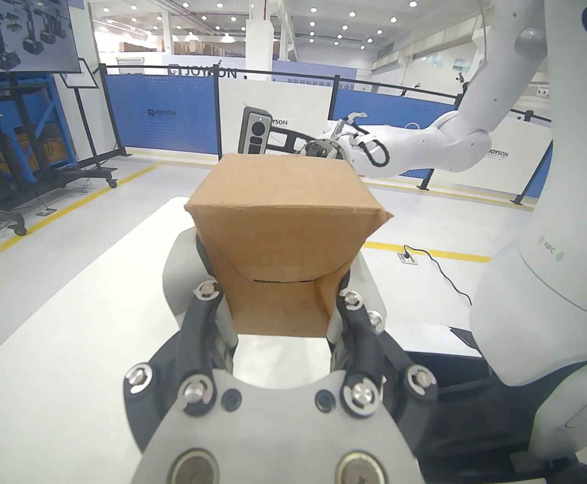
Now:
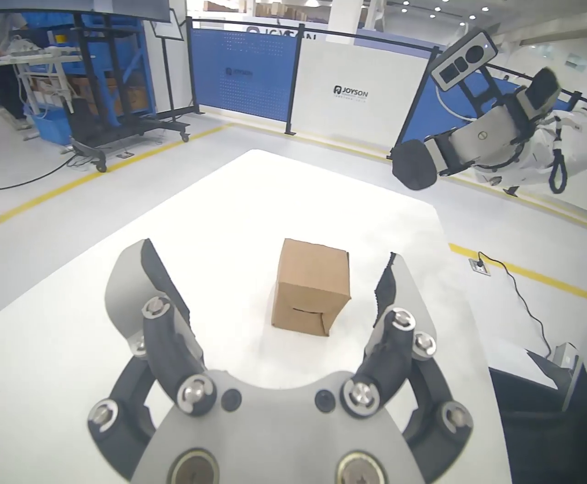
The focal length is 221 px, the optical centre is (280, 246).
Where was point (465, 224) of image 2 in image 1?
[390, 223]
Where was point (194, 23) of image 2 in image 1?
[110, 69]
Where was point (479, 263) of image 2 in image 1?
[406, 255]
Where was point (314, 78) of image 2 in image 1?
[236, 112]
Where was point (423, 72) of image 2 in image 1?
[330, 98]
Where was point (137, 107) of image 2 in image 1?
[55, 158]
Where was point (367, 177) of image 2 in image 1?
hidden
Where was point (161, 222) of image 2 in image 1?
[77, 297]
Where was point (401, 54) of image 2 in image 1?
[308, 85]
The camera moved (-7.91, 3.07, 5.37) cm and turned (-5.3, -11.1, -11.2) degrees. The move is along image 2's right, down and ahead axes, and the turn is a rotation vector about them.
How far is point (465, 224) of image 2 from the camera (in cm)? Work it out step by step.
Match in image 1: (390, 223)
Lens distortion: too large to triangulate
Depth ≈ 177.7 cm
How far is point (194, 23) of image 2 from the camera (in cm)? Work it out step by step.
Match in image 1: (110, 69)
Lens distortion: too large to triangulate
Depth ≈ 269.8 cm
